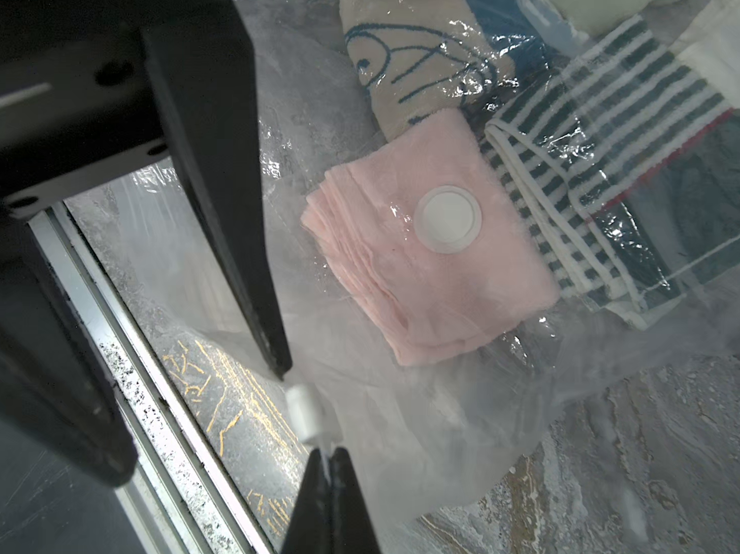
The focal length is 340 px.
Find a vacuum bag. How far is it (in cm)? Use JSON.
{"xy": [439, 425], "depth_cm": 29.2}
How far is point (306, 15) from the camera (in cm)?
37.2
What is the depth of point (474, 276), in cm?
28.7
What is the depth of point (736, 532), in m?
0.263
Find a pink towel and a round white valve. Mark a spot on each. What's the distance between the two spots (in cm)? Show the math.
Pink towel: at (429, 271), depth ≈ 29.1 cm
Round white valve: at (447, 219), depth ≈ 28.7 cm
Difference in the image plane ≈ 4.3 cm
Depth difference = 29.1 - 28.7 = 0.4 cm
Total distance = √(difference in the image plane² + depth difference²) = √(4.3² + 0.4²) = 4.3 cm
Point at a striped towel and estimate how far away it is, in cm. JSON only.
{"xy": [624, 186], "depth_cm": 30.3}
